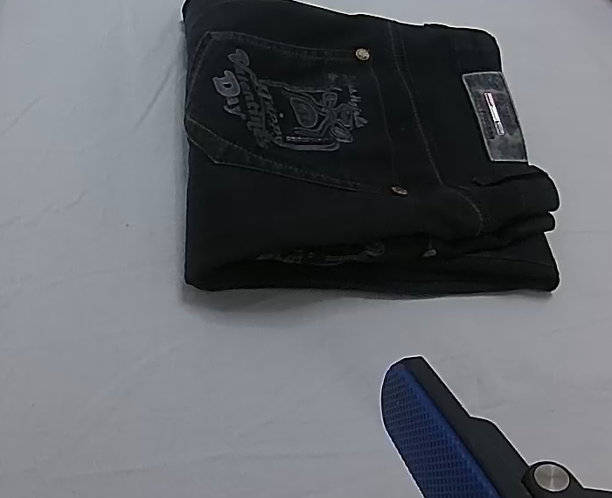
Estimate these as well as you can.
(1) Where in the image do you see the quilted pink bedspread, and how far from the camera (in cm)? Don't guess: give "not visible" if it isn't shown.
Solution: not visible
(2) Where in the image can you see the compact stack mid-bed? Don't guess: give "not visible" if it isn't shown.
Solution: <89, 431>
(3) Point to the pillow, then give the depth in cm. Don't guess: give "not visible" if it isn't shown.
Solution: not visible
